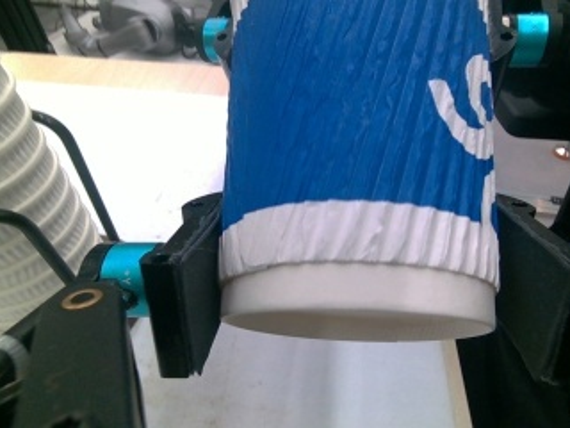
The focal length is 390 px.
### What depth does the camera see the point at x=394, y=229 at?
Depth: 63 millimetres.

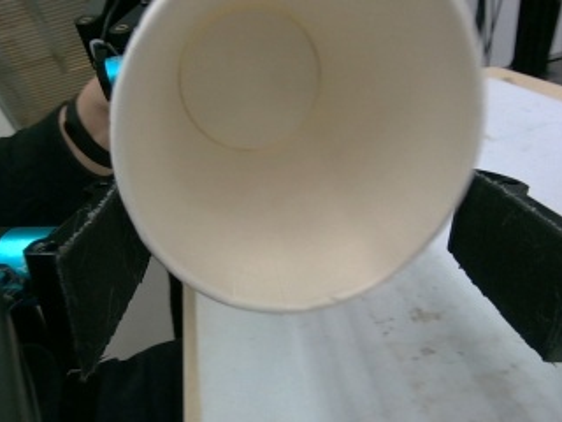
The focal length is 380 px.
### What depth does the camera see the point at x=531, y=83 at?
Depth: 595 millimetres.

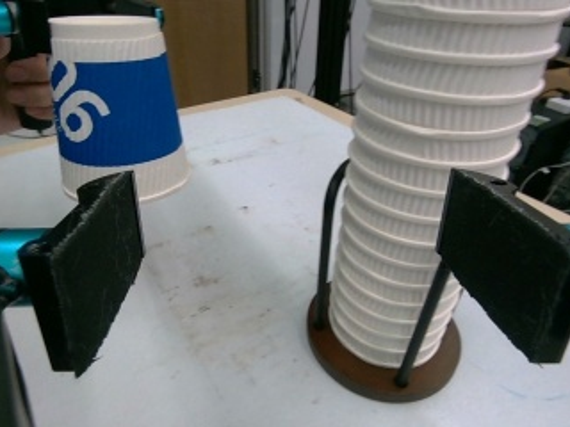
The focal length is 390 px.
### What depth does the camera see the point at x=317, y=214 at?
Depth: 414 millimetres.

